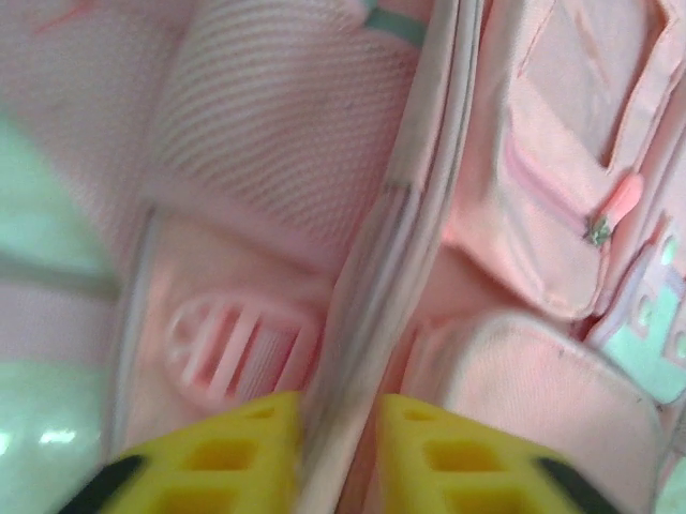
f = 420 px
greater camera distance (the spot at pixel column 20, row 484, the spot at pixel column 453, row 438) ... The spot at pixel column 20, row 484
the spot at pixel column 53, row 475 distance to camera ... 6 inches
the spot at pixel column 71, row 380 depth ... 6 inches
